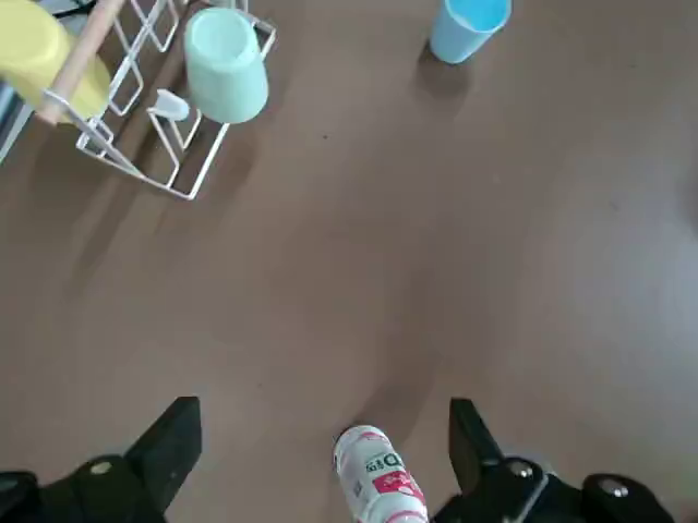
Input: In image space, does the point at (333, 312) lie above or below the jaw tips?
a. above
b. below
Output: a. above
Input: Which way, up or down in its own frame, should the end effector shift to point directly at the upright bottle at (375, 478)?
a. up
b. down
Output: b. down
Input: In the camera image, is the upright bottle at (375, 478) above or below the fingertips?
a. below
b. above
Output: a. below
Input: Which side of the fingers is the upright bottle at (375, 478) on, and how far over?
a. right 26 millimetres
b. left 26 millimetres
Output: a. right 26 millimetres
